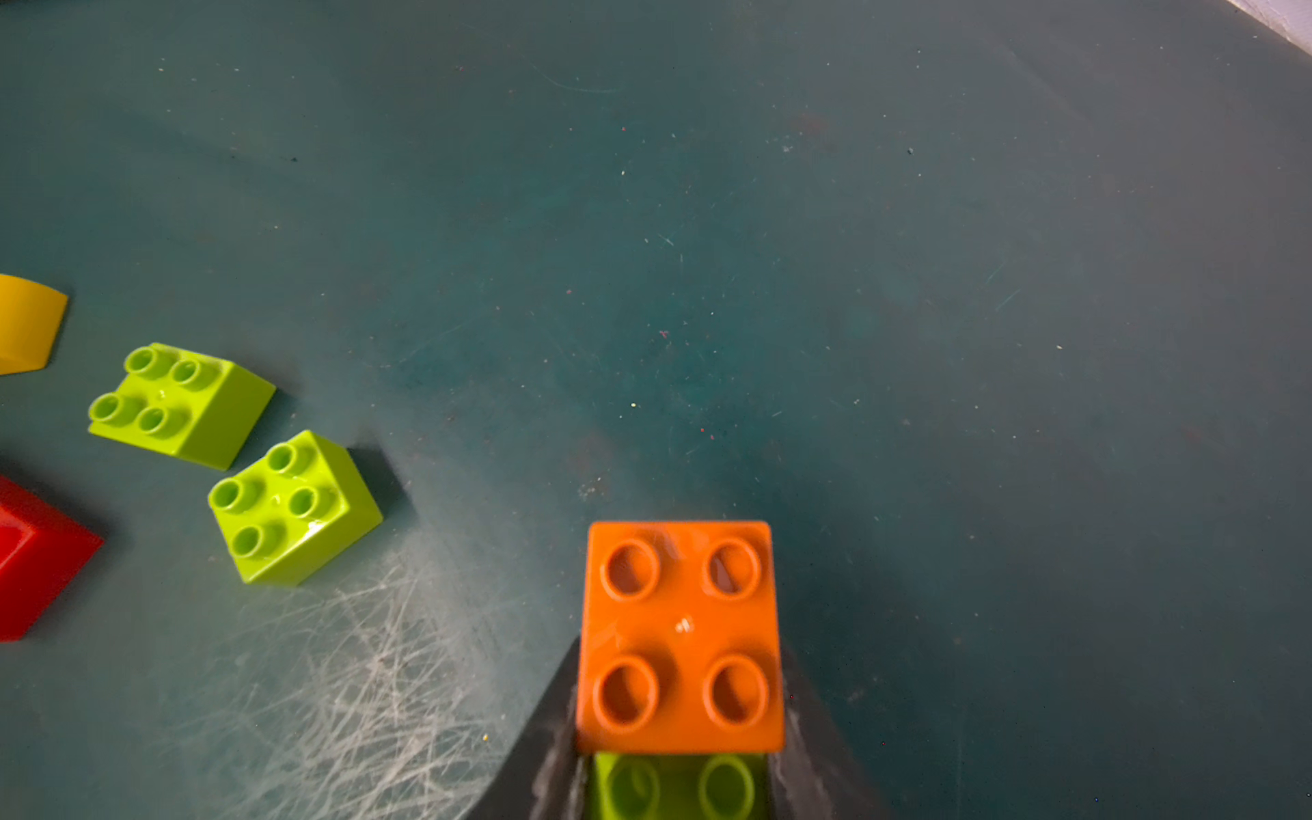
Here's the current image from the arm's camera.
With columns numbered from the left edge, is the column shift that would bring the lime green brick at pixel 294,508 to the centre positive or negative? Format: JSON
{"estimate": "positive"}
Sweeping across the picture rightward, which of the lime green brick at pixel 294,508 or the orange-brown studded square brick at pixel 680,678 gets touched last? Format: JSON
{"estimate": "the orange-brown studded square brick"}
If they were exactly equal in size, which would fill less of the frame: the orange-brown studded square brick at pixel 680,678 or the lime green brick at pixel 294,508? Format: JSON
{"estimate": "the lime green brick"}
